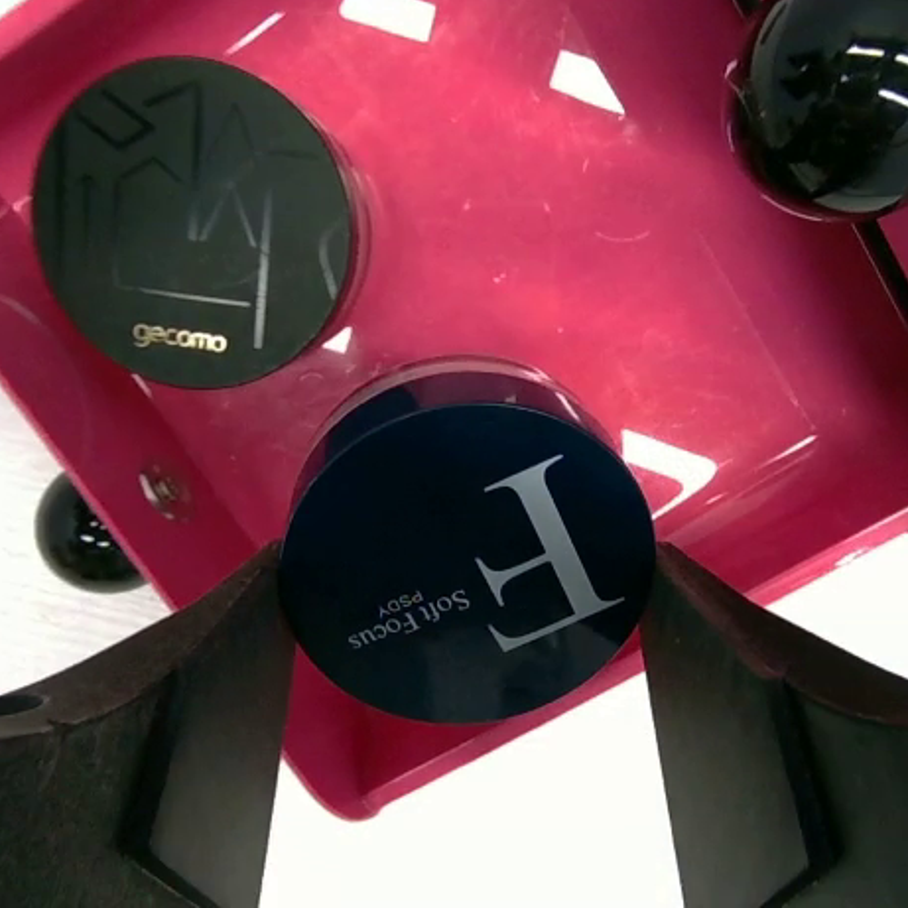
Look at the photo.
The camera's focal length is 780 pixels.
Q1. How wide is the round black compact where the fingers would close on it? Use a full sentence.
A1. Side to side, the width of the round black compact is about 6.1 cm.

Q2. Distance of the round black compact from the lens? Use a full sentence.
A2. The camera is separated from the round black compact by 14.7 cm.

